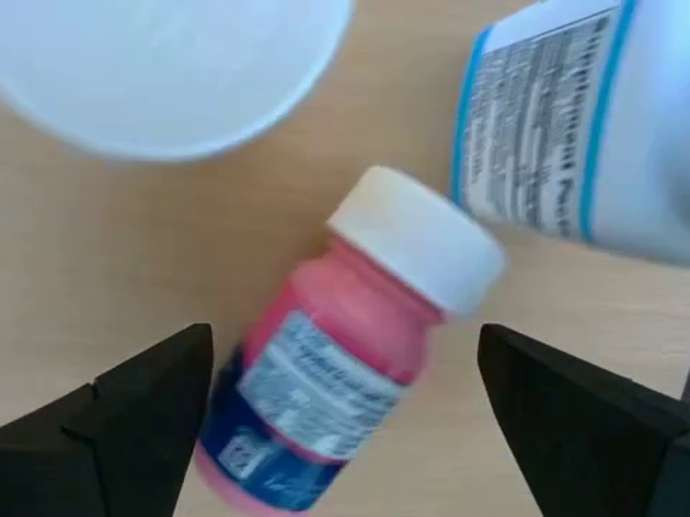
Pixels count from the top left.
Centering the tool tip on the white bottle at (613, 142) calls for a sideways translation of 40 millimetres right.
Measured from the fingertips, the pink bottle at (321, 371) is 17 millimetres away.
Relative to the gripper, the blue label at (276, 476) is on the left.
